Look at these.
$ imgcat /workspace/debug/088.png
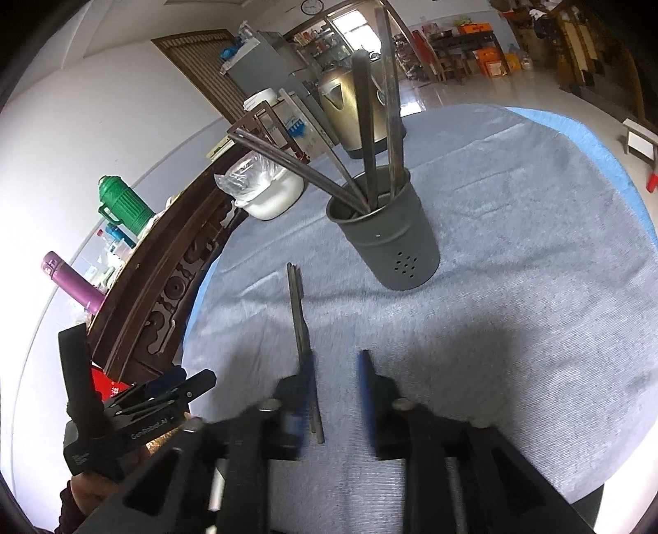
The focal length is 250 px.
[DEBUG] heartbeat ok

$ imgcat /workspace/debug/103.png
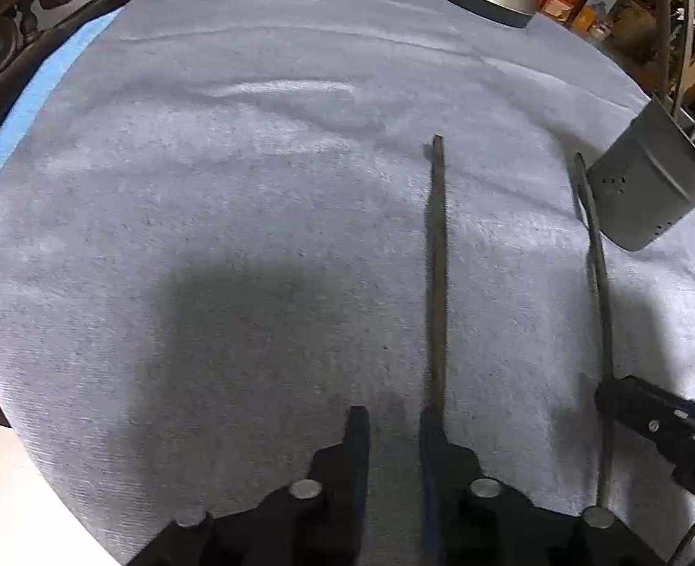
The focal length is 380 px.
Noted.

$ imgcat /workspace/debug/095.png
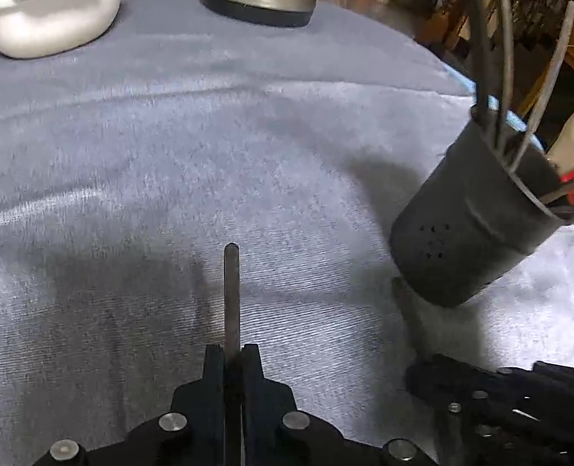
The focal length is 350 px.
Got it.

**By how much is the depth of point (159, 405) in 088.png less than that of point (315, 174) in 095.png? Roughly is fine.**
8 cm

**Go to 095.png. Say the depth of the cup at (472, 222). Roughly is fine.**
About 15 cm

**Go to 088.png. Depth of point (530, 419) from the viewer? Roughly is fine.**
About 12 cm

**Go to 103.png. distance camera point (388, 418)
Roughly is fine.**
About 14 cm

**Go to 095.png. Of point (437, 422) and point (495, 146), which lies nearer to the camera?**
Point (495, 146)

